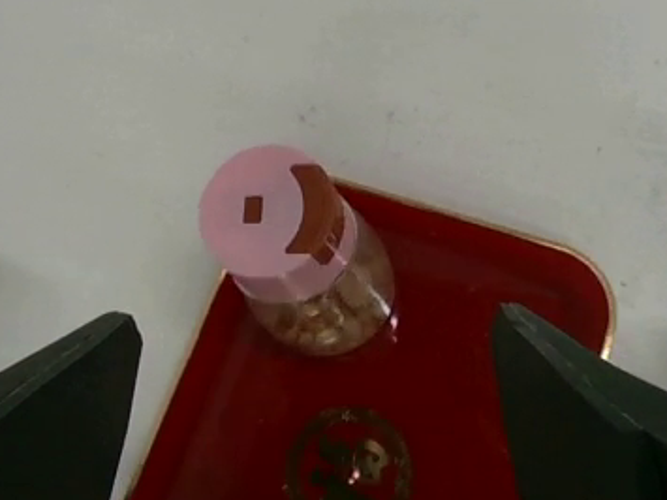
Is the pink-lid jar's width under 20 mm? (Y/N)
N
